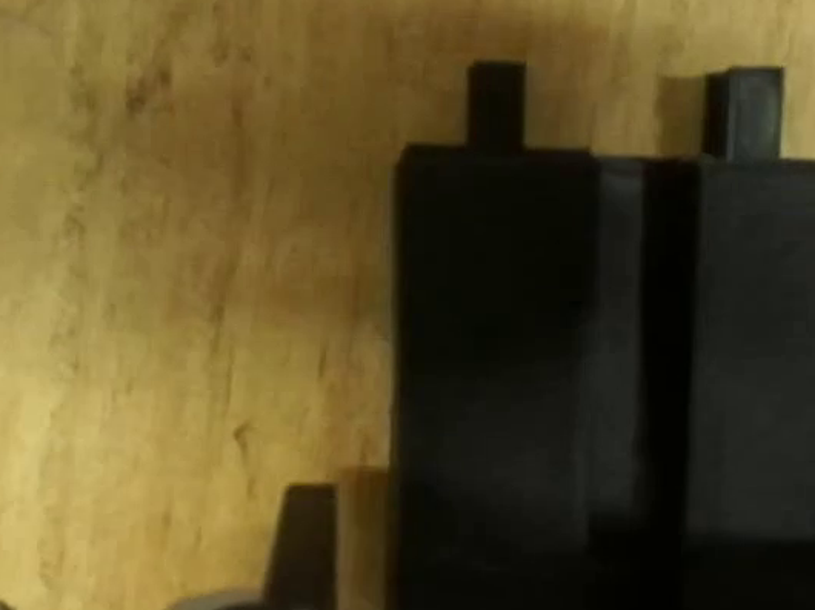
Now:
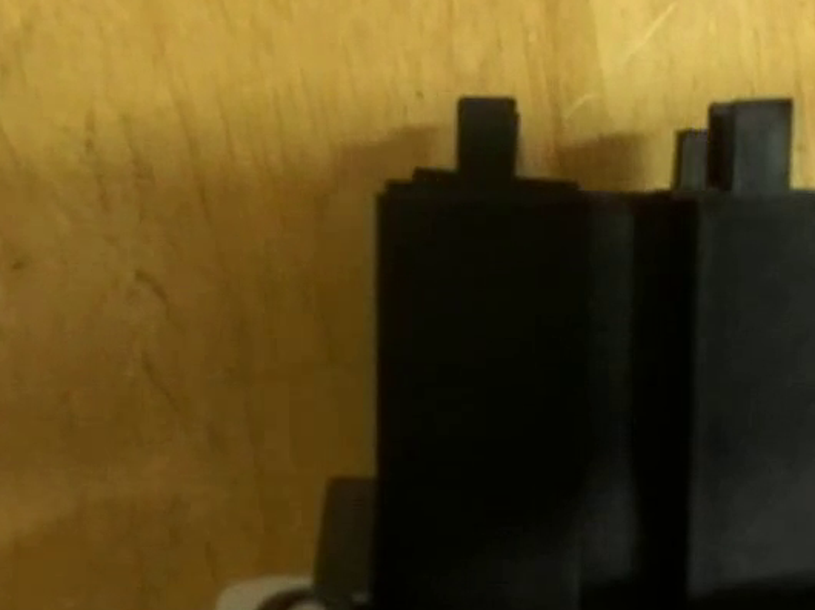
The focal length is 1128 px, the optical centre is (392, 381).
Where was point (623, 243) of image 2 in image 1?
moved
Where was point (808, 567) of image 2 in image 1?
moved
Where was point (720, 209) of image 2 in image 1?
moved
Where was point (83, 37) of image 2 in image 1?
out of view
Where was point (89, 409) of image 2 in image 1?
out of view
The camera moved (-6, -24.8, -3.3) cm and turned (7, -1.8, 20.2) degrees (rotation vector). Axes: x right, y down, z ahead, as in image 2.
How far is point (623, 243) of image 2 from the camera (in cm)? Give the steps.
In image 1: it moved, so can't triangulate
Depth by eye ≈ 13.1 cm
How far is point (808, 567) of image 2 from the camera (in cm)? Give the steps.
In image 1: it moved, so can't triangulate
Depth by eye ≈ 13.1 cm
